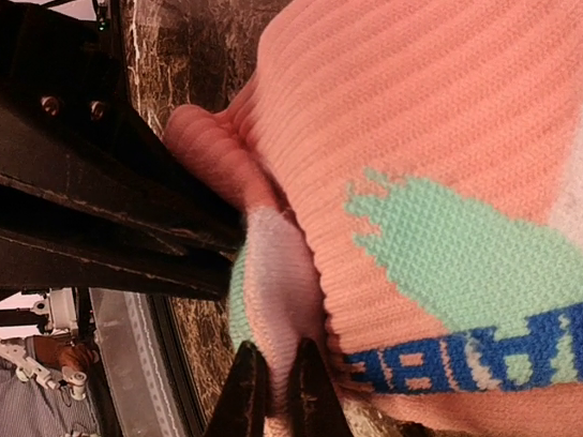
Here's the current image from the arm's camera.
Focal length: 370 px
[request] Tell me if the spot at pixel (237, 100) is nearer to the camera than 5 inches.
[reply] yep
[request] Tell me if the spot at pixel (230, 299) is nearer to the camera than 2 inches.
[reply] nope
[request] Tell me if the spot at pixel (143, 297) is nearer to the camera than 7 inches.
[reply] nope
